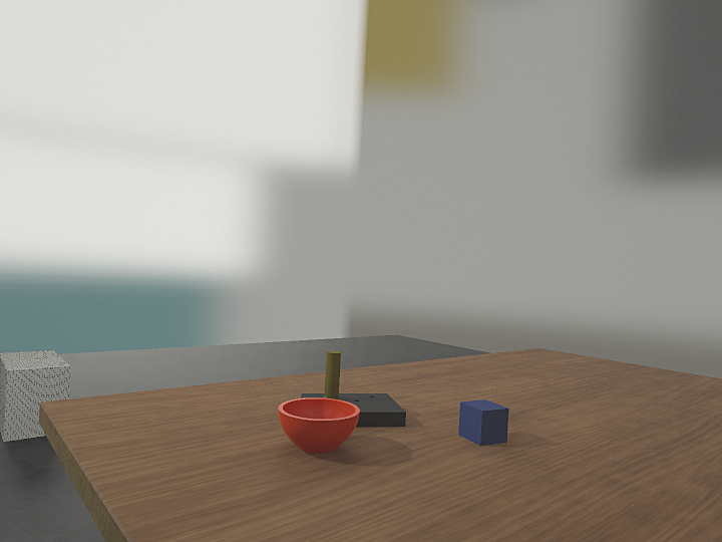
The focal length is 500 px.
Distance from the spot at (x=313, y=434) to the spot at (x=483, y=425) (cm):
21
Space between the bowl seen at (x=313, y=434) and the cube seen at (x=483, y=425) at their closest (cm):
14
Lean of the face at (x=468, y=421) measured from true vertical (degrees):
0
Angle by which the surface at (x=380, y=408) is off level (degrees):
1
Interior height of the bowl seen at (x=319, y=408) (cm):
4
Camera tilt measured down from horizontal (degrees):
0
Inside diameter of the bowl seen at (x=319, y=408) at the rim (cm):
8
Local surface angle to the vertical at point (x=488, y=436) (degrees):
0
